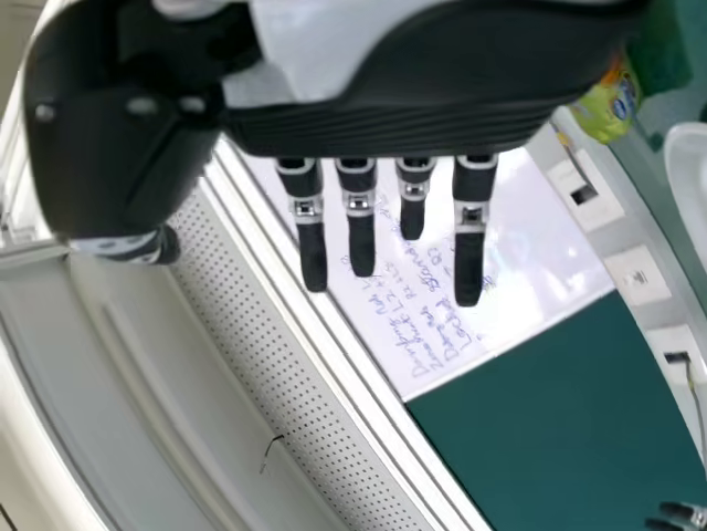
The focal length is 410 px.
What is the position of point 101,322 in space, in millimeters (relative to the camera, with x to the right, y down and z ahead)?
(-514, 113, 645)

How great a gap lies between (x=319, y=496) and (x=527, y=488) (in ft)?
1.392

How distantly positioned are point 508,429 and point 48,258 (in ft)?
2.894

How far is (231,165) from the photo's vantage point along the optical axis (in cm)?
71.7

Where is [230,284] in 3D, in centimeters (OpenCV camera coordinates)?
(-29.9, 4.8, 77.0)

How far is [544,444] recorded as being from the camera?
0.617 m

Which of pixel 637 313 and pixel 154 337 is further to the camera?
pixel 154 337

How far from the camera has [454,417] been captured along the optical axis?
670mm

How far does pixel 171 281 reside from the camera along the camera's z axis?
2.714 ft

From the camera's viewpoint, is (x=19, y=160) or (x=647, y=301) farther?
(x=19, y=160)

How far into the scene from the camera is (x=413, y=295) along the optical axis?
0.669 meters

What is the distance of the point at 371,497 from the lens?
741 mm

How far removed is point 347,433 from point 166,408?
13.18 inches

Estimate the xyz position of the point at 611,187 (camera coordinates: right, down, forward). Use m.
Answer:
(0.287, -0.092, 0.474)

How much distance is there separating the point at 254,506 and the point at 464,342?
48.6 cm

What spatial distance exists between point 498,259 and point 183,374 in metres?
0.608

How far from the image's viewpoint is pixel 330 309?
2.309 feet

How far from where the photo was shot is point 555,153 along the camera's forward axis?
0.530 m

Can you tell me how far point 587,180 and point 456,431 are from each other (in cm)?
45.8

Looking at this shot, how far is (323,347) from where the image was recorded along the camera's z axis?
72.0cm
